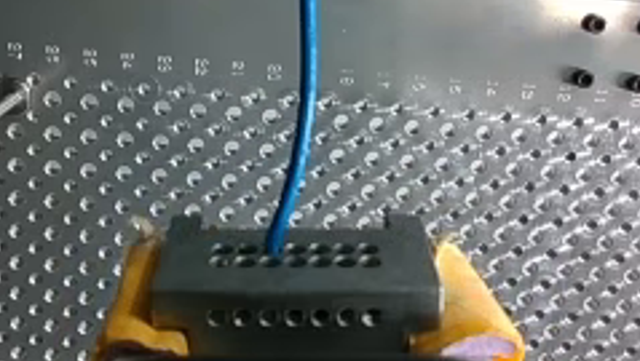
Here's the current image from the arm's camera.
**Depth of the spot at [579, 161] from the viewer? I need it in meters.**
About 0.463 meters from the camera.

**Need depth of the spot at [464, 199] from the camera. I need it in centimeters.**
Its depth is about 46.7 centimeters.

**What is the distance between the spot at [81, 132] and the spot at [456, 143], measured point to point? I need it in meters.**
Roughly 0.209 meters in a straight line.

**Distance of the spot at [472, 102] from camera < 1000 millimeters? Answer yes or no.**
yes

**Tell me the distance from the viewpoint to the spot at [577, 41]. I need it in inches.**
Approximately 17.3 inches.

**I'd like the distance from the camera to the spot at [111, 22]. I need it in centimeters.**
The depth is 42.3 centimeters.

